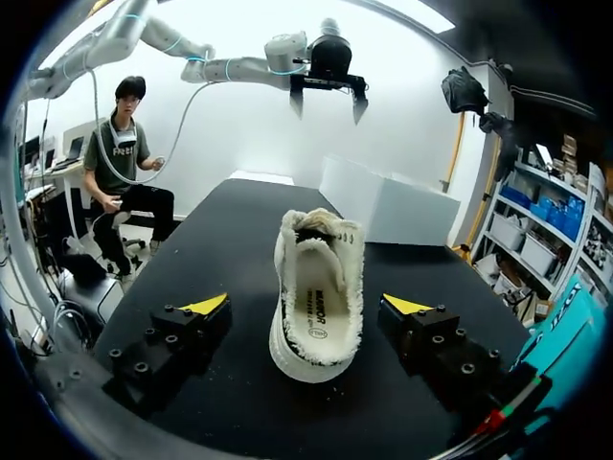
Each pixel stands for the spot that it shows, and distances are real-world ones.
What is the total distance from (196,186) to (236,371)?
1.687 m

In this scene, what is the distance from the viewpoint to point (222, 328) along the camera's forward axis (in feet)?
0.306

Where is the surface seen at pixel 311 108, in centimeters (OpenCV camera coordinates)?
(3.4, -89.9, 132.7)

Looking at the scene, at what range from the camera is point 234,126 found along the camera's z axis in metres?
1.328

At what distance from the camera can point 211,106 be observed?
4.014 ft

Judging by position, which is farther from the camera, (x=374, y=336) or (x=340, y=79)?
(x=340, y=79)

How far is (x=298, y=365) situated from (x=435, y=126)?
195.9 cm

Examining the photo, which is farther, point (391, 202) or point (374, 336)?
point (391, 202)

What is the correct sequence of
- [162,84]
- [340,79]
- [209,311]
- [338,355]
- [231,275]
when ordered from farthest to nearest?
[162,84] > [340,79] > [231,275] > [338,355] > [209,311]

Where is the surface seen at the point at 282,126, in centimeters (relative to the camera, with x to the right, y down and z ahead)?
(-18.9, -76.2, 137.4)

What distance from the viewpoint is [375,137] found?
1.430 metres

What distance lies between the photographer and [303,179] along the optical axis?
1.585 metres

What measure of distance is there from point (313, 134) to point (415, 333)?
1552 millimetres

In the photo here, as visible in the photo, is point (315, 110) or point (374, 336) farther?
point (315, 110)

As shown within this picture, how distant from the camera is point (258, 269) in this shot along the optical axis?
10.46 inches

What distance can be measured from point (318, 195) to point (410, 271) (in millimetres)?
417

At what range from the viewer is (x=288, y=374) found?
132 mm

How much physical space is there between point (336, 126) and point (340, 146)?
0.539ft

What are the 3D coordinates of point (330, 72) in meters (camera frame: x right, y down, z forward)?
(0.042, -0.277, 0.278)

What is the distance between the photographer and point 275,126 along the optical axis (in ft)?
4.493

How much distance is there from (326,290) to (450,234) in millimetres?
2272

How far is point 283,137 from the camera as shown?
141.4 cm

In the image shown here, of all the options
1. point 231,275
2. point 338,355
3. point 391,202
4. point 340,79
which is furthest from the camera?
point 391,202
